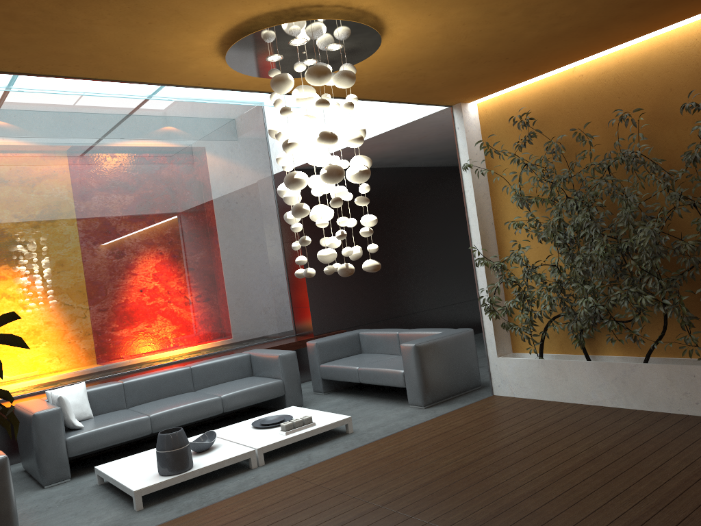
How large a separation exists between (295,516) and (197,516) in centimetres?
73

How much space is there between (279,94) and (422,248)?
249 inches

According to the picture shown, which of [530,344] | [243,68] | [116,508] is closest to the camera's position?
[243,68]

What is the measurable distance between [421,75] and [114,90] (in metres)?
3.65

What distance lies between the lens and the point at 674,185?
4.61 metres

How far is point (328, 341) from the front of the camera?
7.55 metres

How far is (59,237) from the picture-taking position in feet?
23.3

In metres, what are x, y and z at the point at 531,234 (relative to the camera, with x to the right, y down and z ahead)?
(1.65, -0.26, 5.54)

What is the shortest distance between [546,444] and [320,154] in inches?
106

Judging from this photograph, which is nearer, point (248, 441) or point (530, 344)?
point (248, 441)

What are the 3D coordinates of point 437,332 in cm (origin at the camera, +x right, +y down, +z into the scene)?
(97, 77, 676)

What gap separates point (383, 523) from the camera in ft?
11.7

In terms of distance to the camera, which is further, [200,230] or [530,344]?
[200,230]

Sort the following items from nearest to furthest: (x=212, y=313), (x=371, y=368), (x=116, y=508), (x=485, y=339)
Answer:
1. (x=116, y=508)
2. (x=485, y=339)
3. (x=371, y=368)
4. (x=212, y=313)

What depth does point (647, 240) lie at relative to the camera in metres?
4.54

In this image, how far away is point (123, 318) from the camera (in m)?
7.48

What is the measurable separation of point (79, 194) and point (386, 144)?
150 inches

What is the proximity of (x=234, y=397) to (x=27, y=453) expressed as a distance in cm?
195

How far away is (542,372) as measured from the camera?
5.72m

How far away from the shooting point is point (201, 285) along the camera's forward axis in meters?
8.14

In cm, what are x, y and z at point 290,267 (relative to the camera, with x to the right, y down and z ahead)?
(-88, 7, 889)

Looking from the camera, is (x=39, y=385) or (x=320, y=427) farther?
(x=39, y=385)

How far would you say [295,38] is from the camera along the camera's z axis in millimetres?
3637
